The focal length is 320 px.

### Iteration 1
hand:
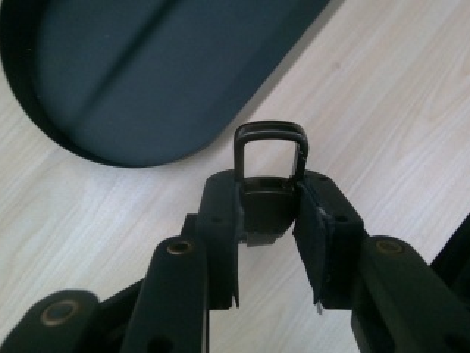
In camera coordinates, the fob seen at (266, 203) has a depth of nine centimetres.

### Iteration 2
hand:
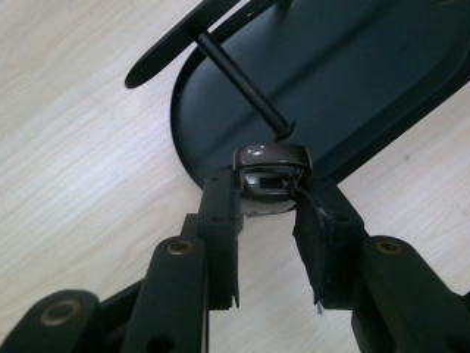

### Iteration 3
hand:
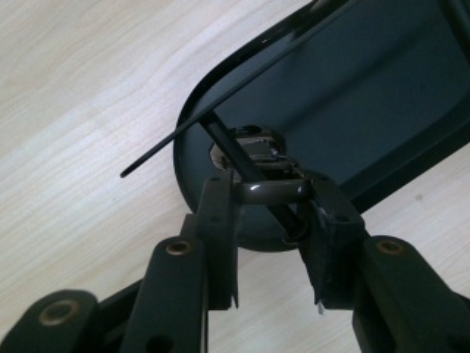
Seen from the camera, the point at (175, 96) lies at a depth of twenty-five centimetres.
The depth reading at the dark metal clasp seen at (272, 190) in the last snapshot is ten centimetres.
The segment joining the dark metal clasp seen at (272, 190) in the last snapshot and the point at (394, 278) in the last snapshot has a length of five centimetres.
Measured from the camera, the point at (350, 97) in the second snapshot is twenty-eight centimetres away.
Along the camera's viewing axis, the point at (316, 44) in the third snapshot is twenty-five centimetres out.
